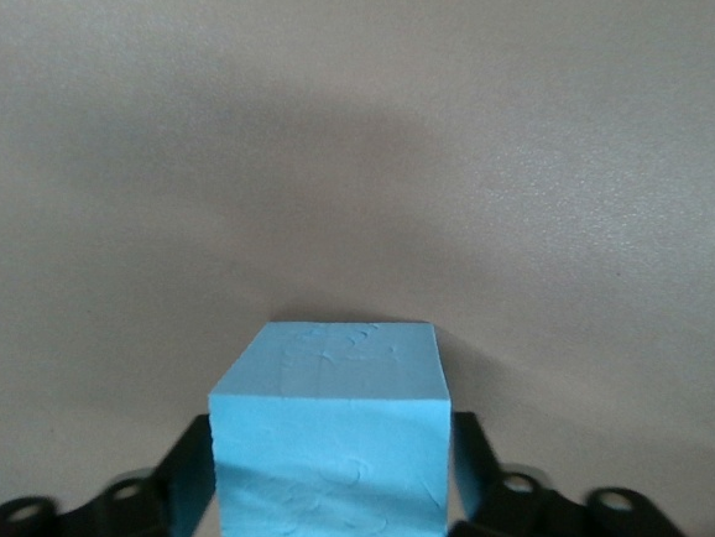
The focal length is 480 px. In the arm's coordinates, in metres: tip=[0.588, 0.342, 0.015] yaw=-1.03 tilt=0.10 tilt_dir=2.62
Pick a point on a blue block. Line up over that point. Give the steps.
Blue block: pixel (329, 451)
Where the gripper would land: (336, 428)
Gap right in the image ≈ 0.006 m
Gap up in the image ≈ 0.020 m, ignoring height (the point only appears below the landing spot because of the viewpoint)
Image right, in the arm's axes = (cos(yaw), sin(yaw)) = (cos(-1.03), sin(-1.03)) = (0.515, -0.857)
Image up, in the arm's axes = (-sin(yaw), cos(yaw)) = (0.857, 0.515)
Move = gap right × image right + gap up × image up = 0.006 × (0.515, -0.857) + 0.020 × (0.857, 0.515) = (0.020, 0.005) m
Target = tip + move = (0.588, 0.342) + (0.020, 0.005) = (0.608, 0.347) m
Length of the move = √(0.020² + 0.005²) = 0.021 m
Lined up before the move (within 0.02 m)? 0.021 ≥ 0.02, so no
